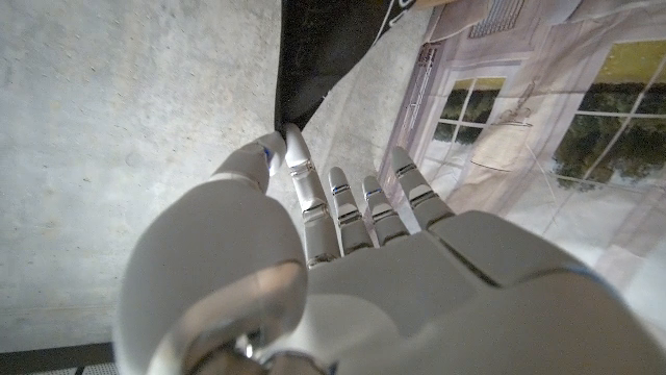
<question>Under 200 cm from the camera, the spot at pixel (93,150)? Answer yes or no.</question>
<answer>Yes</answer>
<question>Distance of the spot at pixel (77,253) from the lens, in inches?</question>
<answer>Roughly 30.2 in.</answer>
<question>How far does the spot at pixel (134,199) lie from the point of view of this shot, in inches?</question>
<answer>It's about 30.6 in away.</answer>
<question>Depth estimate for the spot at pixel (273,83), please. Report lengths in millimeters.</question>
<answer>Depth: 818 mm.</answer>
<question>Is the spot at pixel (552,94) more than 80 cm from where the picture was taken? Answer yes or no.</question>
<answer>No</answer>
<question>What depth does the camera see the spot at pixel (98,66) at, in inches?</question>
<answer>Its depth is about 24.8 in.</answer>
